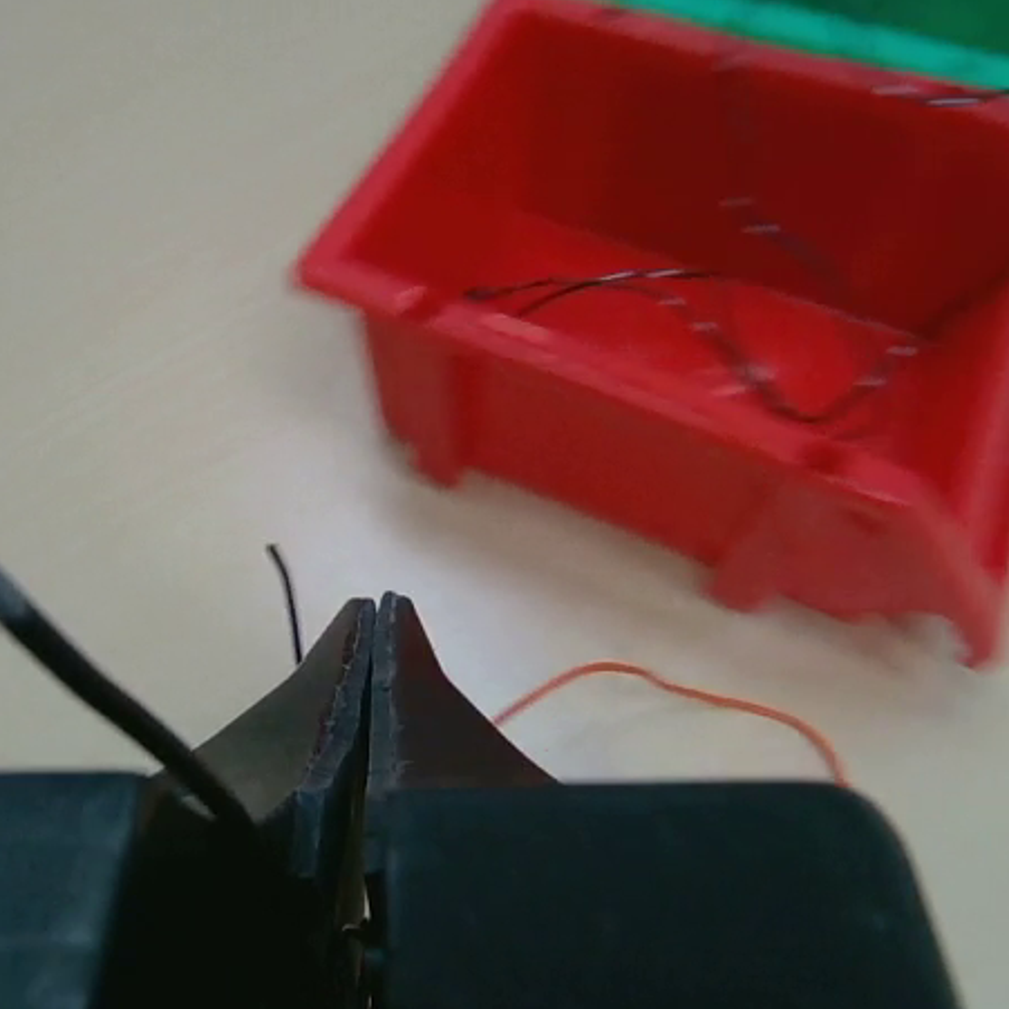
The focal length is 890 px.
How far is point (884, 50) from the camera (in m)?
0.223
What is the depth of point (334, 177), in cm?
32.8
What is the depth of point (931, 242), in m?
0.246
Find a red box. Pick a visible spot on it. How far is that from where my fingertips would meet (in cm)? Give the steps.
Where the fingertips would meet: pixel (378, 622), depth ≈ 14.9 cm
Red box: pixel (571, 148), depth ≈ 27.5 cm
Ahead = object depth − fingertip depth = 27.5 − 14.9 = 12.6 cm
Right of the fingertips ≈ 5.6 cm
Down from the fingertips ≈ -13.1 cm
Distance = √(ahead² + right² + down²) = √(12.6² + 5.6² + (-13.1)²) = 19.0 cm
